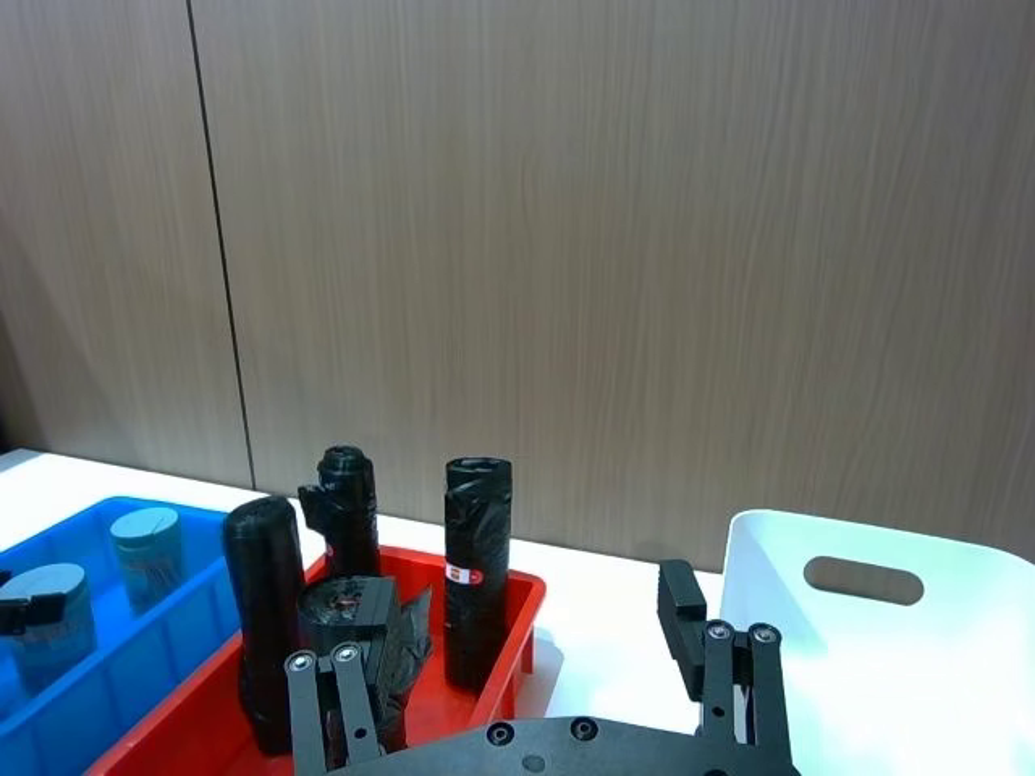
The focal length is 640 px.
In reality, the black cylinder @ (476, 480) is 4.0 cm wide.
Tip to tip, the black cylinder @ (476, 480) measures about 16.4 cm.
